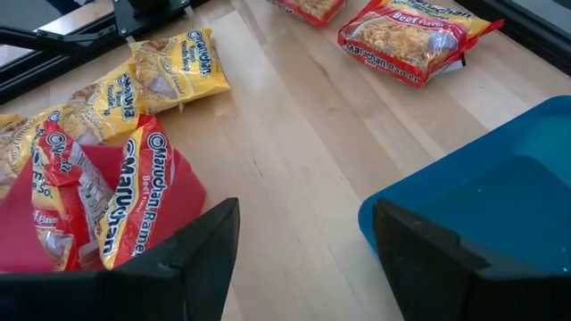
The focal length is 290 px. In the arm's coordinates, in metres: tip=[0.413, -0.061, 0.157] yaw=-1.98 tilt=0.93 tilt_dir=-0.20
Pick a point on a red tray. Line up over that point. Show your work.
Red tray: at (22, 254)
Where the gripper would land: (350, 279)
Error right in the image: about -0.296 m
Error up in the image: about 0.024 m
Image right, in the arm's axes = (cos(yaw), sin(yaw)) = (cos(-1.98), sin(-1.98)) = (-0.398, -0.917)
Image up, in the arm's axes = (-sin(yaw), cos(yaw)) = (0.917, -0.398)
Move = error right * image right + error up * image up = -0.296 * (-0.398, -0.917) + 0.024 * (0.917, -0.398) = (0.140, 0.262) m
Target = tip + move = (0.413, -0.061) + (0.140, 0.262) = (0.553, 0.201) m
Distance to move = sqrt(0.140^2 + 0.262^2) = 0.297 m
Lined up before the move (within 0.02 m)? 0.297 >= 0.02, so no
